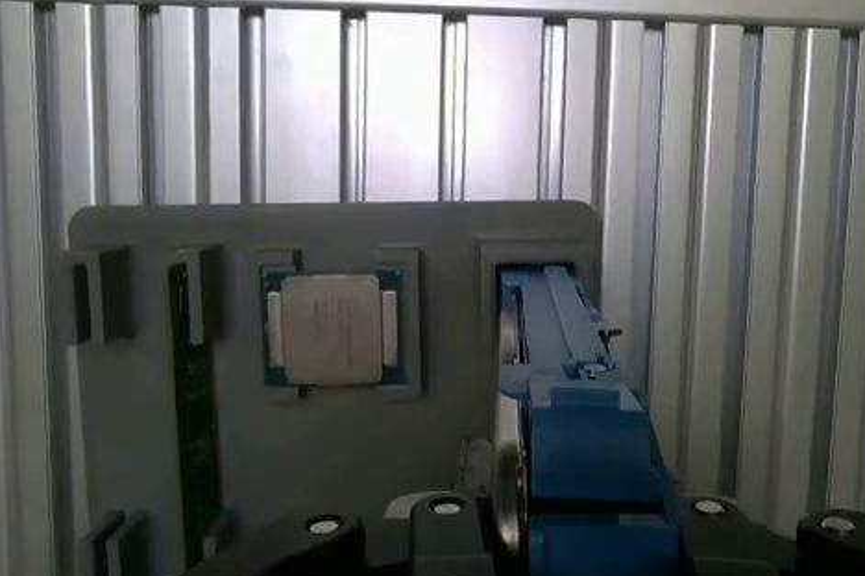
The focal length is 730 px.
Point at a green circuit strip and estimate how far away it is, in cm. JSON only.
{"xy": [198, 453], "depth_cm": 27.5}
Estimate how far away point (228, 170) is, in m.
0.280
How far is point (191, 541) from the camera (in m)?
0.268
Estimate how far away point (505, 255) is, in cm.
27.2
